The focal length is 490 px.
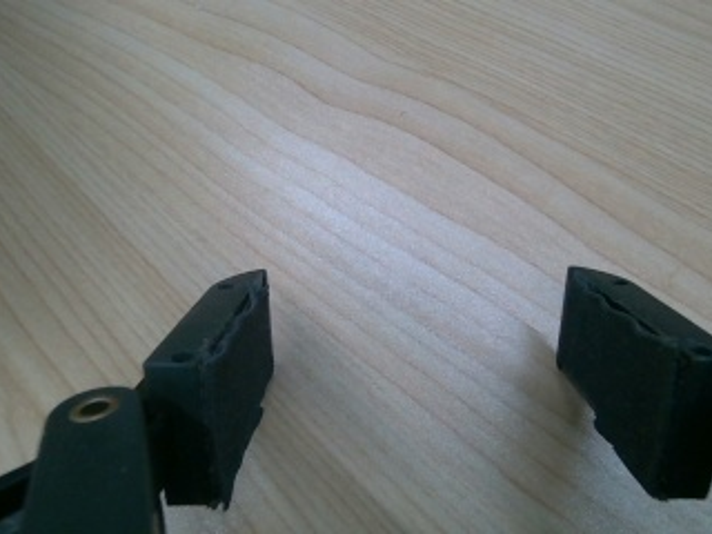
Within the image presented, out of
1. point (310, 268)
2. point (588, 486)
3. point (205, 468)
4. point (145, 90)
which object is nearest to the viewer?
point (205, 468)

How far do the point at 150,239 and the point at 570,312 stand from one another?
0.102 metres

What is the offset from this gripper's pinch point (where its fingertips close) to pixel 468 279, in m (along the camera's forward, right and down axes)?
(0.005, 0.014, -0.003)

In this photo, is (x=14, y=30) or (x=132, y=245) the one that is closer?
(x=132, y=245)

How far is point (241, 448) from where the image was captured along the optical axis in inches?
2.99

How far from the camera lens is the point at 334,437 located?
0.329ft

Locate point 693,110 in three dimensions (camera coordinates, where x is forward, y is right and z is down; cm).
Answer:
(14.3, 10.3, -4.8)

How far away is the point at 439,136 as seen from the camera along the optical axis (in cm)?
14.1

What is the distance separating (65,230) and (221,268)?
1.76 inches

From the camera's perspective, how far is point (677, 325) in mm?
67

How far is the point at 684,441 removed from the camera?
6.3 centimetres

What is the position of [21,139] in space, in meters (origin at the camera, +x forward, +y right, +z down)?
(0.147, -0.100, -0.038)

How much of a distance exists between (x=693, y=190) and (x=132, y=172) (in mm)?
156

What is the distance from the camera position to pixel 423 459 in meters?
0.097

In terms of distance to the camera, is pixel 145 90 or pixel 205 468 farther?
pixel 145 90

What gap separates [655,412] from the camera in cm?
6.5

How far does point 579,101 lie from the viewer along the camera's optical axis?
14.7 centimetres

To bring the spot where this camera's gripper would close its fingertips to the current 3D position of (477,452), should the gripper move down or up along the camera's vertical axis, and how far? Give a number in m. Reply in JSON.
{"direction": "down", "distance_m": 0.031}

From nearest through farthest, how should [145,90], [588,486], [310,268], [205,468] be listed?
[205,468] < [588,486] < [310,268] < [145,90]

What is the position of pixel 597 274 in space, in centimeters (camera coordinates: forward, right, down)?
(8.4, 4.3, 0.1)

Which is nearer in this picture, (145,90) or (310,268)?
(310,268)

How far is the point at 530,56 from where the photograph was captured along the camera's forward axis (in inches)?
6.23

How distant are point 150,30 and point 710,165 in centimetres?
18.5

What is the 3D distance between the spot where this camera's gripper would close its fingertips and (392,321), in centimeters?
0.8

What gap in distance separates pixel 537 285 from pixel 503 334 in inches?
0.63

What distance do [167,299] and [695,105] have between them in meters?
0.162

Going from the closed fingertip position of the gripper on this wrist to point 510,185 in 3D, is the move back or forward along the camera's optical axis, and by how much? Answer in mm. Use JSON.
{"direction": "forward", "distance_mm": 19}
